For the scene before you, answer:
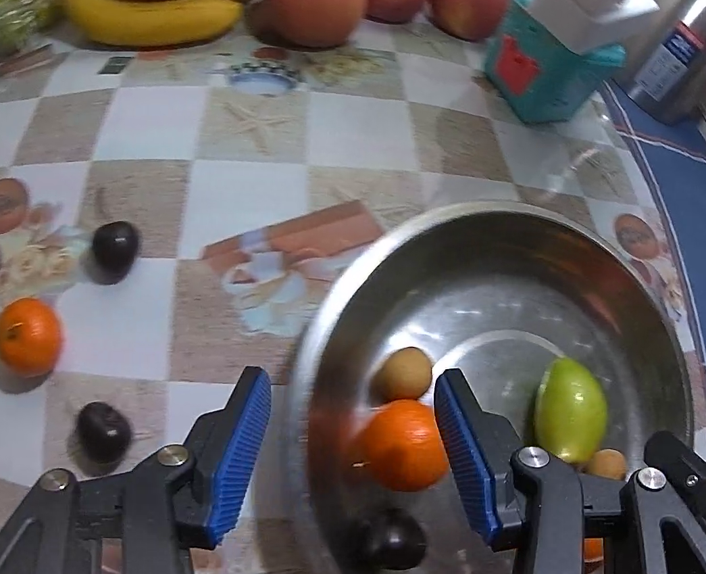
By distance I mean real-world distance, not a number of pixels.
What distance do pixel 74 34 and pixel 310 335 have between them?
0.332 m

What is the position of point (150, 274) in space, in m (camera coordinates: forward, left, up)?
(0.191, 0.101, 0.006)

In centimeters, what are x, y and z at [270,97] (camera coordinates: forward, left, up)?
(24.4, 5.3, 12.1)

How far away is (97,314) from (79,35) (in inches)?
10.18

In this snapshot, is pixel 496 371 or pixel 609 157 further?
pixel 609 157

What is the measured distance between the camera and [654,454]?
0.473ft

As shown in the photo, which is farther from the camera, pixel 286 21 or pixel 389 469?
pixel 286 21

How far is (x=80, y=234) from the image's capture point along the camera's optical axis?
0.623 feet

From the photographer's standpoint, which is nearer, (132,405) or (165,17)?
(132,405)

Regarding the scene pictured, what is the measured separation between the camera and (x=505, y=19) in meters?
0.249

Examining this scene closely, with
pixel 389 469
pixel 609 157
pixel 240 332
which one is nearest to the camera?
pixel 389 469

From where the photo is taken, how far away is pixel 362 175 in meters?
0.234

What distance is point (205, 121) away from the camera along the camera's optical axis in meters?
0.229

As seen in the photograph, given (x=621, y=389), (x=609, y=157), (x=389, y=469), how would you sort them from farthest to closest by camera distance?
(x=609, y=157)
(x=621, y=389)
(x=389, y=469)

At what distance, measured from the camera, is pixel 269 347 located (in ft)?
0.625

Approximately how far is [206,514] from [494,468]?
56mm

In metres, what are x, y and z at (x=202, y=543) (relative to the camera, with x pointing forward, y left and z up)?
(0.063, 0.028, -0.048)

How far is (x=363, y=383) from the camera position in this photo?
189 millimetres

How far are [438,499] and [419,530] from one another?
25 millimetres

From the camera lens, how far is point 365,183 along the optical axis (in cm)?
23.3

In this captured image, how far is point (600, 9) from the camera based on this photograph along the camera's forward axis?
17.0 centimetres

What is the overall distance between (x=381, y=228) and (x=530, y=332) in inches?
4.03

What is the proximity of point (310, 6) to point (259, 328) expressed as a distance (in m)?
0.213
